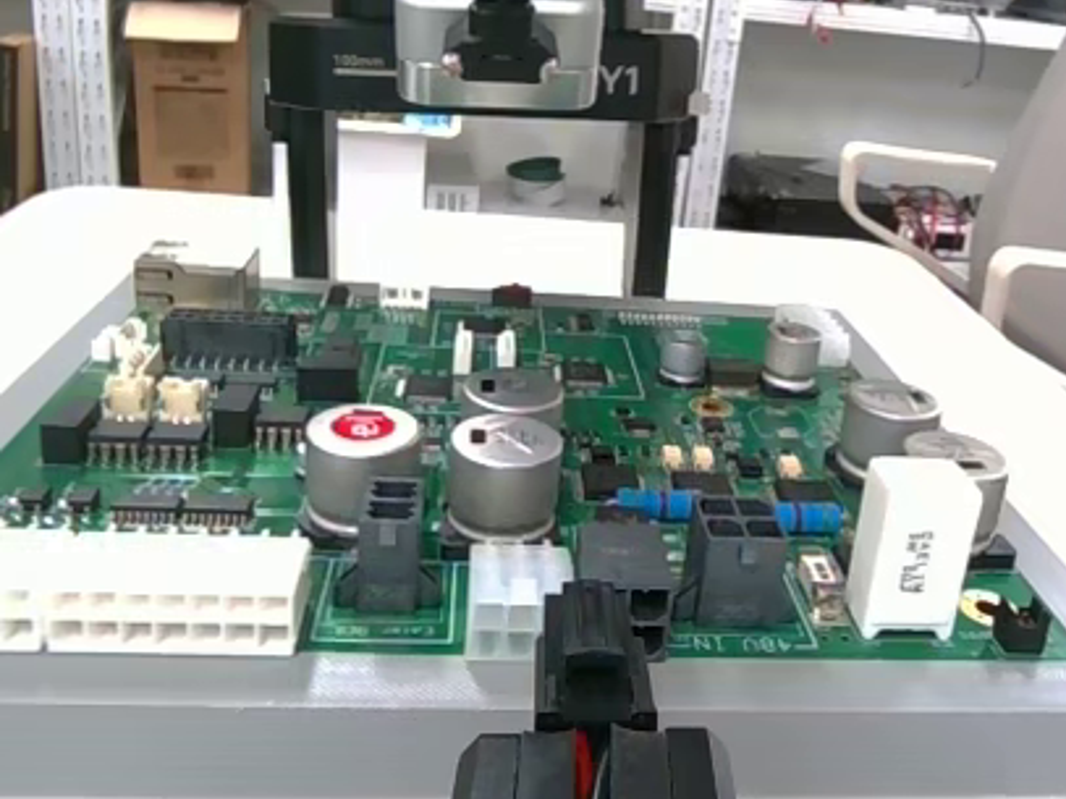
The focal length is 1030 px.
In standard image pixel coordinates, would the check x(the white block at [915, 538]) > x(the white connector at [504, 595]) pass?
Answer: yes
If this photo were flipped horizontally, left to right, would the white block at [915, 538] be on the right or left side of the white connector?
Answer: left
